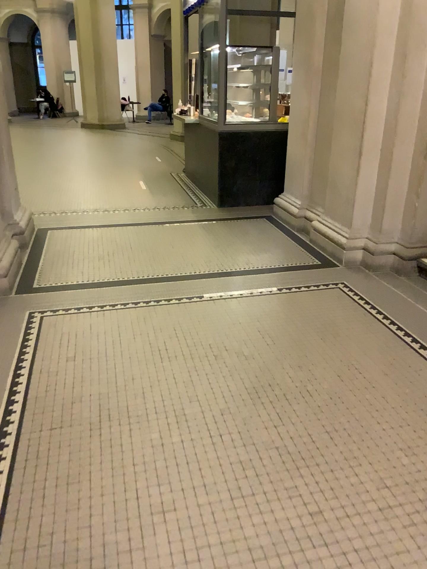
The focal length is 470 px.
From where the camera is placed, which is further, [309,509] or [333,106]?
[333,106]

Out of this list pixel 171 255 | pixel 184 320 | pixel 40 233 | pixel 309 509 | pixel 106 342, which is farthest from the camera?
pixel 40 233

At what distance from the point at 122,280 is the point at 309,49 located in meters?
3.15

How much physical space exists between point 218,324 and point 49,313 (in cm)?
118

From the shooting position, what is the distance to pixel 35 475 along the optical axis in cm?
193

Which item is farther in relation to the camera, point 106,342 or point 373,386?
point 106,342

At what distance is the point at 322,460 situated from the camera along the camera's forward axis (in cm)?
202

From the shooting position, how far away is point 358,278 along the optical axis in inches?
154

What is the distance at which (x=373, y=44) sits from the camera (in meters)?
3.57

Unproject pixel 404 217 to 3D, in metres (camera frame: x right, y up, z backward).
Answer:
(1.58, 0.50, -3.90)

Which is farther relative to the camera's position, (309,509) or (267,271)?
(267,271)

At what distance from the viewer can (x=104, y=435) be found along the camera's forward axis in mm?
2139

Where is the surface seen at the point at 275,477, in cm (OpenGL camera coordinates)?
(26, -81, -192)

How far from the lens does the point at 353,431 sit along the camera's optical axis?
219cm

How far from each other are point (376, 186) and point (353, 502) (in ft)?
9.26

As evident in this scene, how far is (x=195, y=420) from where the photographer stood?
7.34ft

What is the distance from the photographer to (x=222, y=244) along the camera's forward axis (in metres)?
4.66

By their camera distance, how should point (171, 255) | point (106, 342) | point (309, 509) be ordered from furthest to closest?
1. point (171, 255)
2. point (106, 342)
3. point (309, 509)

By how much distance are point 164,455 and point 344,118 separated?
3.47 meters

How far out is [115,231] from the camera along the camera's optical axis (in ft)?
16.3

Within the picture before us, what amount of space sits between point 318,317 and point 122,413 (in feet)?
5.17

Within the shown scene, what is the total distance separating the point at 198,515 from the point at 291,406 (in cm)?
79

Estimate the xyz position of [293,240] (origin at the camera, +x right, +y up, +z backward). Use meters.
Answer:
(0.82, 0.39, -4.82)
